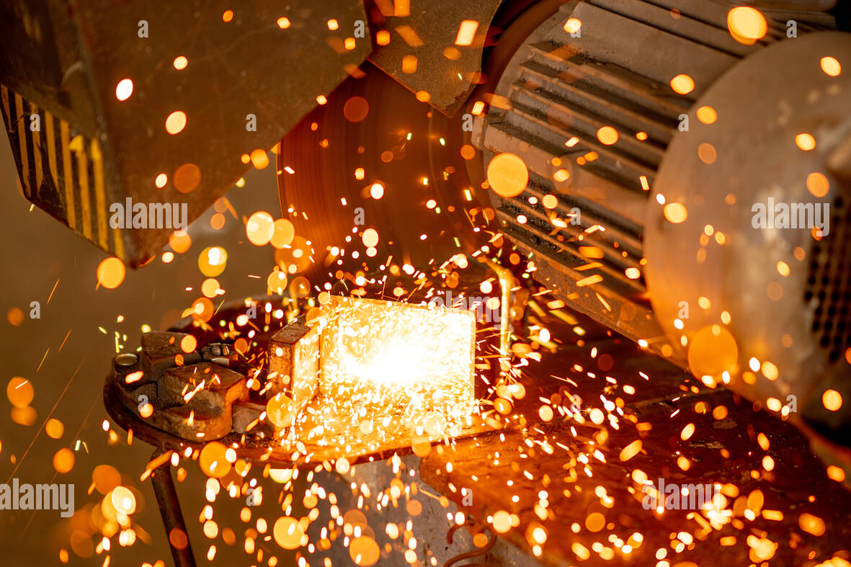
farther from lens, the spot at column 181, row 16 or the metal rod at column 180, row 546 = The metal rod at column 180, row 546
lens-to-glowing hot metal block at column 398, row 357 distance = 112.9 cm
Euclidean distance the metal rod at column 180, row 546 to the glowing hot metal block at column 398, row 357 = 24.0 cm
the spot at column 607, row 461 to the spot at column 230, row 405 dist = 30.2 cm
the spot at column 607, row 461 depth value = 104.3 cm
